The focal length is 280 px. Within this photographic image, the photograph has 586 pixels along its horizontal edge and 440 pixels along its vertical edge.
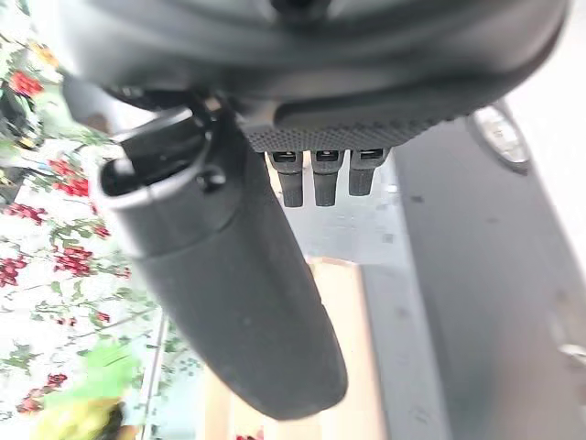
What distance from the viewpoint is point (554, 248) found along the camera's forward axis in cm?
46.1

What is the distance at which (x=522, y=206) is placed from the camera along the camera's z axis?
1.700 ft

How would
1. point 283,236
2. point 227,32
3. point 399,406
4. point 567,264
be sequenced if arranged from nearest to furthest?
point 227,32
point 283,236
point 399,406
point 567,264

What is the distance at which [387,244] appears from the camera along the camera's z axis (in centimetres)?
36.0

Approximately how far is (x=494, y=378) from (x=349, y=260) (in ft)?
0.757

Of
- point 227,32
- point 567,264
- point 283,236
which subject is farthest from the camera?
point 567,264

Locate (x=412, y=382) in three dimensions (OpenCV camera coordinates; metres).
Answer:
(0.132, 0.165, 0.291)

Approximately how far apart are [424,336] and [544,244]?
1.118 ft

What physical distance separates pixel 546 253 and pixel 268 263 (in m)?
0.604

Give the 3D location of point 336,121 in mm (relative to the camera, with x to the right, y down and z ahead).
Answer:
(10, -22, 57)

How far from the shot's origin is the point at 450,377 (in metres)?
0.314

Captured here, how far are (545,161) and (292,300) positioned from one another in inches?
25.60

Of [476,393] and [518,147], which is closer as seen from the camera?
[476,393]

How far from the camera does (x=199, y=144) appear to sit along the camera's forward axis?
0.054 meters

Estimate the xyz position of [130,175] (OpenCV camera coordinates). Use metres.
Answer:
(-0.033, -0.011, 0.057)

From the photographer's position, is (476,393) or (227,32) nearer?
(227,32)

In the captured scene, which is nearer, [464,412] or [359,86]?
[359,86]

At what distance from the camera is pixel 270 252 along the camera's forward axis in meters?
0.071

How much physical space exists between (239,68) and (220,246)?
0.117ft

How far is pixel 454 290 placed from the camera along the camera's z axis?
1.229 feet

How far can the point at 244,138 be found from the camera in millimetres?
61

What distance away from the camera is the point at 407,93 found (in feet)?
0.159
